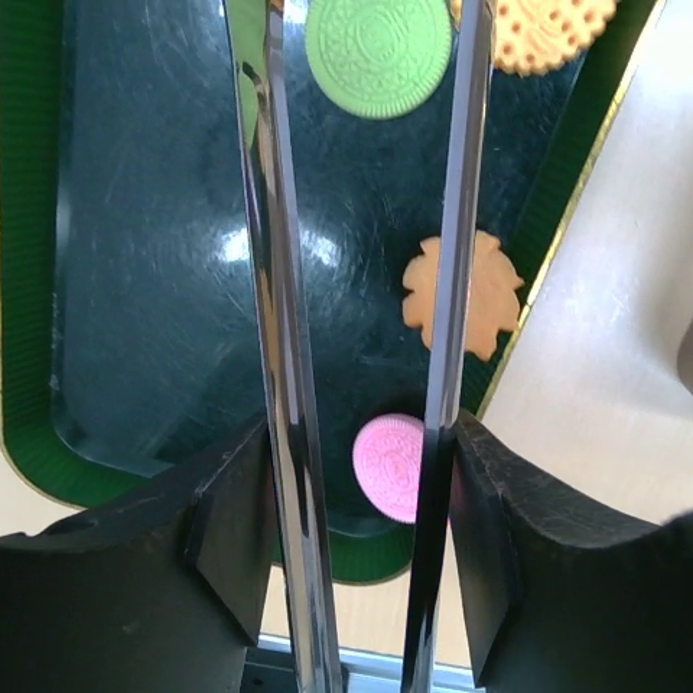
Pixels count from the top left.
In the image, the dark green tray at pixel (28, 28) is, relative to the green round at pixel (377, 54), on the left.
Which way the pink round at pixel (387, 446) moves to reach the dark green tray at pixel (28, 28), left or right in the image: left.
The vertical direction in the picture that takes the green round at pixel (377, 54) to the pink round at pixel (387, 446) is down.
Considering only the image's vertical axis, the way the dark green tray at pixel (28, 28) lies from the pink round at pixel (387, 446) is up.
